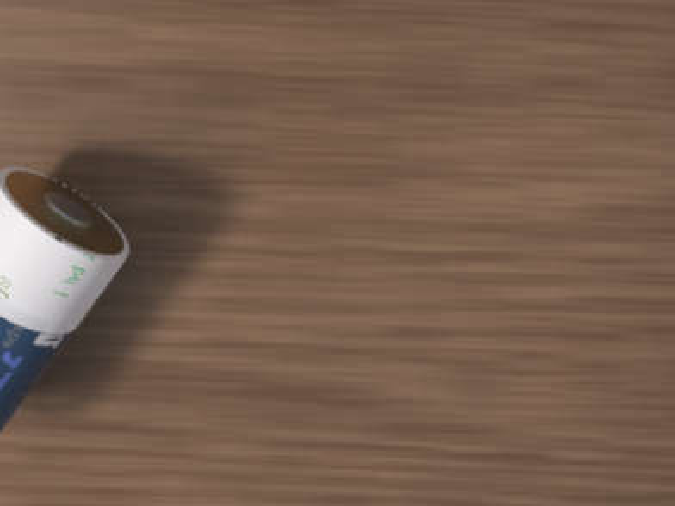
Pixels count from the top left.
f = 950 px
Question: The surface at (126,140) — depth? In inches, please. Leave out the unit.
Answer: 8.7

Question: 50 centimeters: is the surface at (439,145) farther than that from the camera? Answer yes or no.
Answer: no

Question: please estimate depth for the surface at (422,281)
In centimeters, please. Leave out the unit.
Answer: 23.4

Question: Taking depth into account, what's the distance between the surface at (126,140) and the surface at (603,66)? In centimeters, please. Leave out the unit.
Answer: 11.3

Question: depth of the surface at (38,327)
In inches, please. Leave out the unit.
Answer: 8.0

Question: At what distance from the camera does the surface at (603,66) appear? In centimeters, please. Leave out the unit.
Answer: 22.0

